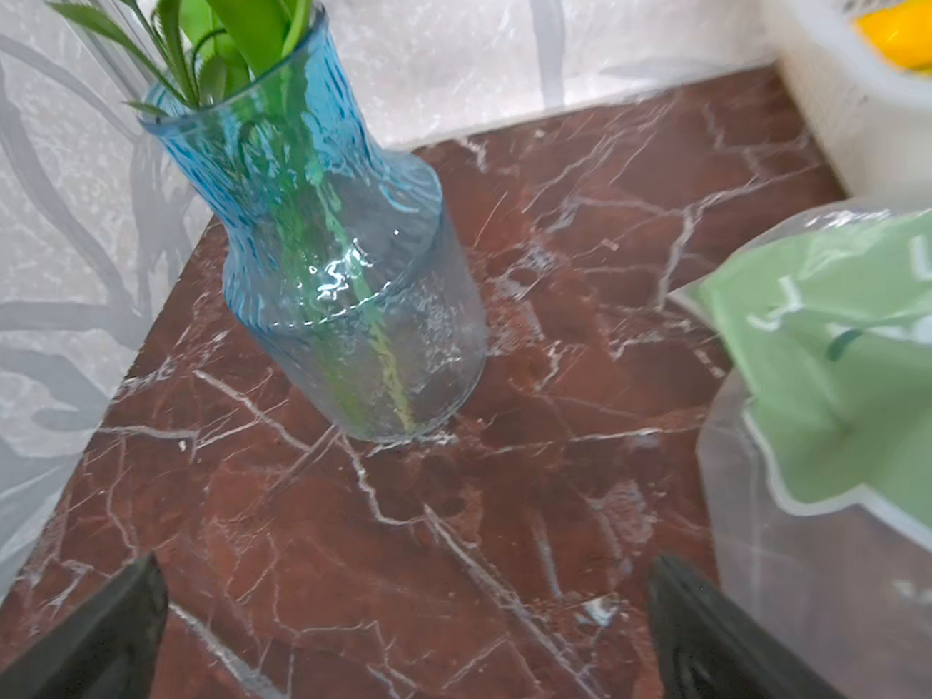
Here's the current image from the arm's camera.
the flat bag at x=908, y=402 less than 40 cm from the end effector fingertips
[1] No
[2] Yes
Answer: [2] Yes
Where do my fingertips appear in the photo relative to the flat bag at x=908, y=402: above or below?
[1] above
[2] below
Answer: [2] below
